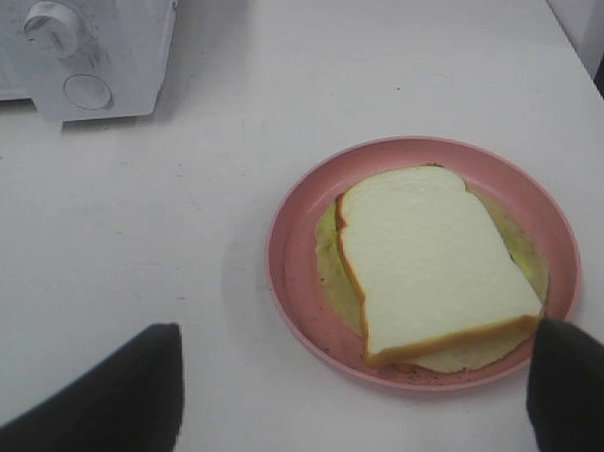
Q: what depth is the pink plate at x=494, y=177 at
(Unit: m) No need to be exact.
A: Around 0.46 meters.
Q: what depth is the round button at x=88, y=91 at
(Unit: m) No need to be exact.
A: Around 0.49 meters.
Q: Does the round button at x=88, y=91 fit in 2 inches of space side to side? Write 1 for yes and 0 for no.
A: 1
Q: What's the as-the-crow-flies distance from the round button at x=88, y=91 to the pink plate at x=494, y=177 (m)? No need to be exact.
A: Just about 0.33 meters.
